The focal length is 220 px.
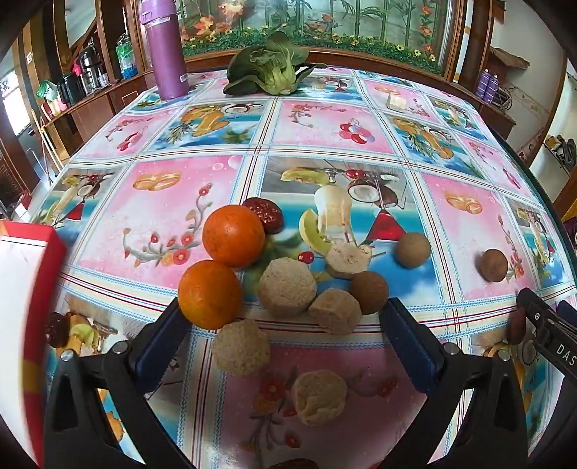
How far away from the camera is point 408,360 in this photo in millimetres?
72

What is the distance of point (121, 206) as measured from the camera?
15.6 centimetres

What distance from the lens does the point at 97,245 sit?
0.429 feet

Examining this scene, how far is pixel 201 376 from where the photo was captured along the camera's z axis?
0.09 meters

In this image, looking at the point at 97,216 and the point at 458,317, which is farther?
the point at 97,216

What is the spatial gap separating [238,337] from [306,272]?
46 millimetres

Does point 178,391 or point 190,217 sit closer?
point 178,391

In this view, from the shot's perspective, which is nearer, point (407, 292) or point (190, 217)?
point (407, 292)

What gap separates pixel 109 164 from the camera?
199mm

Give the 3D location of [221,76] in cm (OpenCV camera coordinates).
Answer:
(-14.2, -34.1, 37.9)

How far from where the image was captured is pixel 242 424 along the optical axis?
0.07m

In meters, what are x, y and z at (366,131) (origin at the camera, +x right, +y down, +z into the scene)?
(0.089, -0.117, 0.226)

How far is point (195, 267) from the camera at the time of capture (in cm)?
9.5

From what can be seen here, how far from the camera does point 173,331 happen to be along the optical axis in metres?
0.08

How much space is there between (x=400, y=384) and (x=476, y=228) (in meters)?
0.15

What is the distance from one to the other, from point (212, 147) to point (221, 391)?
201 millimetres

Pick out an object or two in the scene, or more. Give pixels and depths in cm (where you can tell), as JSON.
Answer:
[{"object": "dark red fruit", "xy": [264, 215]}, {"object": "purple bottle", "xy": [166, 49]}, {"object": "leafy bok choy", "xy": [270, 68], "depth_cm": 24.9}]

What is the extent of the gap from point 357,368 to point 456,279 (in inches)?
3.68
